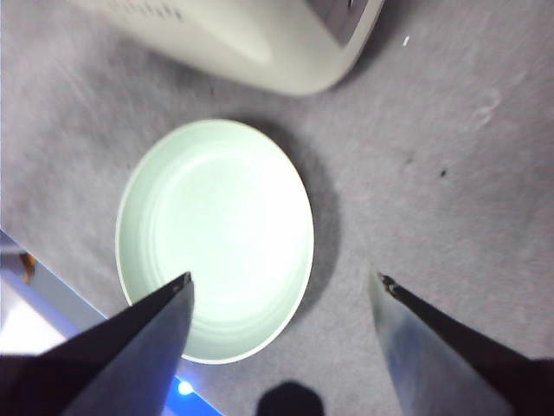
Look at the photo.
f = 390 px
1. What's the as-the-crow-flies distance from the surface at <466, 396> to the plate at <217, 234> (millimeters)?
285mm
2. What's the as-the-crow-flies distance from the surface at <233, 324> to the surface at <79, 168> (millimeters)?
260mm
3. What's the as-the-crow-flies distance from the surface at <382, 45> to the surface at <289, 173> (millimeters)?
119mm
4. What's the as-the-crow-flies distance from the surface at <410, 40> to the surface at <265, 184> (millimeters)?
154mm
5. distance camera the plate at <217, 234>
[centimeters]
34.7cm
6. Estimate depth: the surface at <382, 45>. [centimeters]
29.5cm
